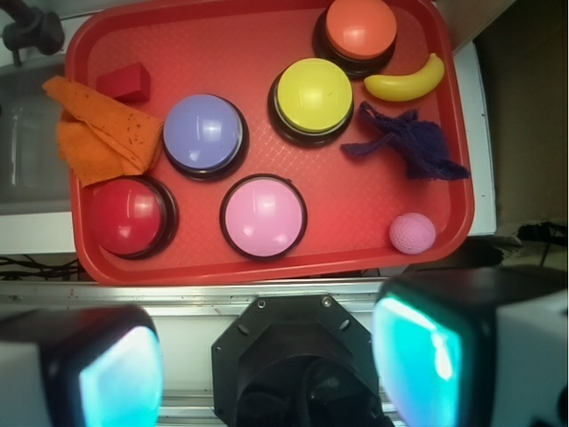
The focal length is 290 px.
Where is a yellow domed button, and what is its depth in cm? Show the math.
Position in the image: (311, 99)
Edge pixels: (274, 98), (352, 98)
Size in pixels = 352 - 274 = 78 px
Real size ~ 7.5 cm
Depth = focal length * real size / size in pixels = 290 * 7.5 / 78 = 27.9 cm
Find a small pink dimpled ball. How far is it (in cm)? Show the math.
Position in the image: (413, 233)
Edge pixels: (402, 214), (421, 251)
Size in pixels = sqrt((421 - 402)**2 + (251 - 214)**2) = 42 px
Real size ~ 4.1 cm
Depth = focal length * real size / size in pixels = 290 * 4.1 / 42 = 28.3 cm
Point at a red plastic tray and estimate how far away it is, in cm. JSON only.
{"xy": [268, 40], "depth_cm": 31.3}
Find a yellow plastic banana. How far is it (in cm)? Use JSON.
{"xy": [408, 82], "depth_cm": 28.8}
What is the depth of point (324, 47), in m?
0.294
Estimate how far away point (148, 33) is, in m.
0.310
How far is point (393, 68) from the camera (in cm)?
31.0
